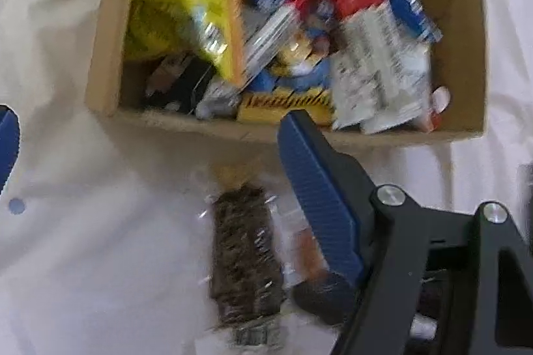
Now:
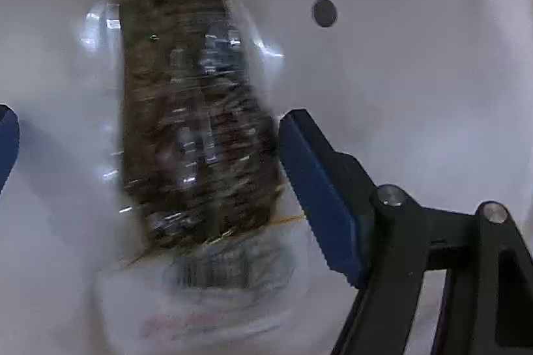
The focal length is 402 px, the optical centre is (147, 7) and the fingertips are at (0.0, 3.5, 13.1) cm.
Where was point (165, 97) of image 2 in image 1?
[237, 255]
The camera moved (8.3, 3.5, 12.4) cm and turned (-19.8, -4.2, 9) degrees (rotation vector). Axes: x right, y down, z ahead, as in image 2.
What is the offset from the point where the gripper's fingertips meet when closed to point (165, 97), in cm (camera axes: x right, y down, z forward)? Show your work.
Match in image 1: (237, 255)
Lens distortion: too large to triangulate
Depth ~ 11.1 cm
Right of the camera = (x - centre x) * depth / focal length = (165 - 147) * 11.1 / 402 = 0.5 cm
Down from the camera = (y - centre y) * depth / focal length = (97 - 7) * 11.1 / 402 = 2.5 cm
Offset = (right, down, depth) - fingertips = (0.5, 2.5, 11.1) - (0.0, 3.5, 13.1) = (0.5, -1.0, -2.0) cm
If I closed now, would that point be between the fingertips? maybe
